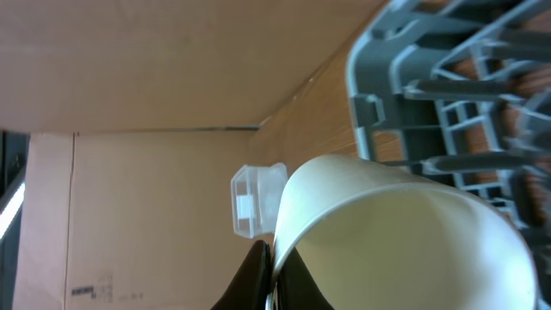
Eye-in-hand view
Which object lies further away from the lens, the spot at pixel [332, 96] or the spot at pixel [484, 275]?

That would be the spot at pixel [332, 96].

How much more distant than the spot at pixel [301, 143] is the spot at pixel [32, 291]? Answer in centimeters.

26.2cm farther.

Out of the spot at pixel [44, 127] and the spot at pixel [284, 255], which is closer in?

It's the spot at pixel [284, 255].

